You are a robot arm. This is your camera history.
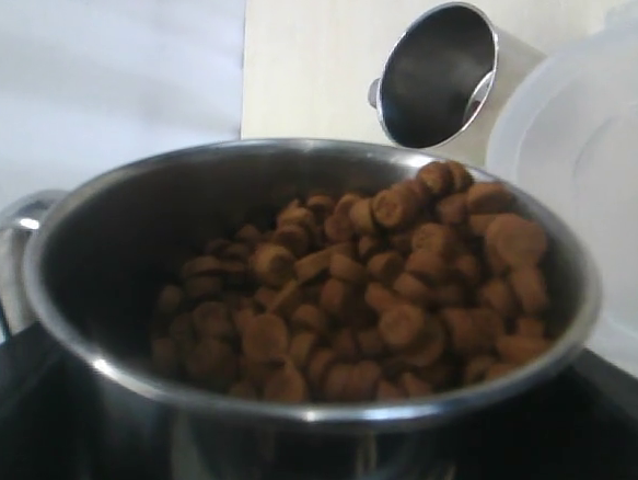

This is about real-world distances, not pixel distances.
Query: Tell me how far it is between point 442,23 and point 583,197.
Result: Approximately 16.7 cm.
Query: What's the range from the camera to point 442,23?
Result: Approximately 29.8 cm.
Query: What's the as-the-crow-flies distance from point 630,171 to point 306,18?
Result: Approximately 42.9 cm.
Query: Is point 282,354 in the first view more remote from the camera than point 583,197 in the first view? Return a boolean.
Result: False
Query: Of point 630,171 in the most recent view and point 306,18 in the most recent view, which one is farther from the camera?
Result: Point 306,18 in the most recent view.
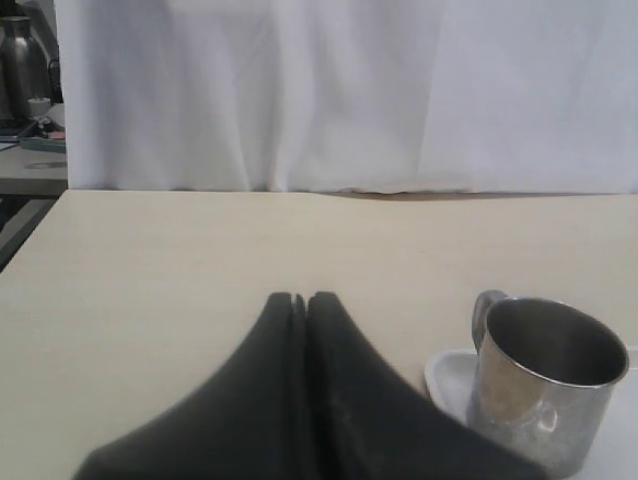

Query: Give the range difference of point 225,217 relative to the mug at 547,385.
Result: Approximately 32.5 cm.
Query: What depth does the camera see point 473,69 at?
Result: Approximately 63.0 cm.
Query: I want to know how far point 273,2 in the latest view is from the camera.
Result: Approximately 57.8 cm.
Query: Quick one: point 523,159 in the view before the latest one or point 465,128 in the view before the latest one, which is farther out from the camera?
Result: Point 465,128 in the view before the latest one.
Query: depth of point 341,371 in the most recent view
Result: Approximately 8.4 cm.
